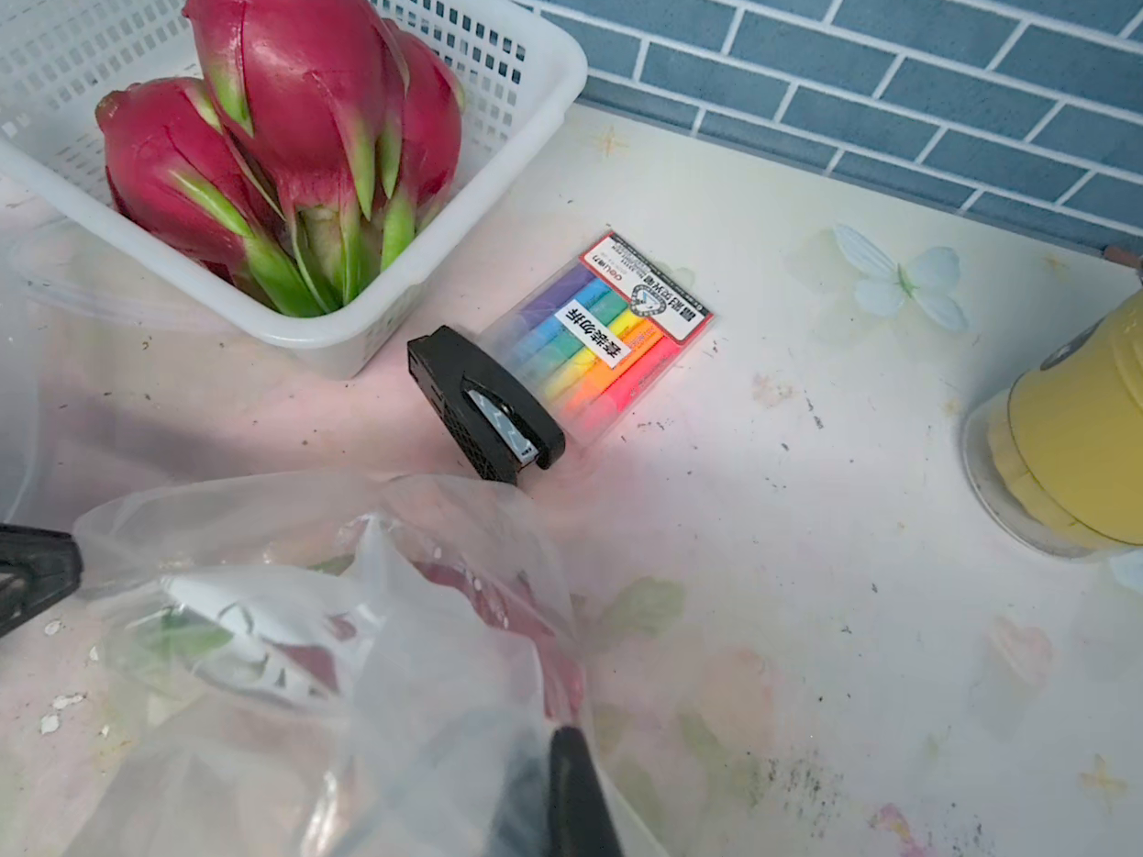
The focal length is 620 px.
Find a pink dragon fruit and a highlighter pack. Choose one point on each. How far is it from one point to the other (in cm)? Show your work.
Pink dragon fruit: pixel (431, 92), depth ≈ 37.2 cm
Highlighter pack: pixel (571, 355), depth ≈ 39.7 cm
Gap across the image ≈ 17.0 cm
Depth gap = 39.7 - 37.2 = 2.5 cm
Straight-line distance = √(gap across the image² + depth gap²) = √(17.0² + 2.5²) = 17.2 cm
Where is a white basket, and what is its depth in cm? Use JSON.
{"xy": [16, 16], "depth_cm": 38.9}
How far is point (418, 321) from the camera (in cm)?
40.8
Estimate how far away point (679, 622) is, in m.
0.340
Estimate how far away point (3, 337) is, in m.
0.366
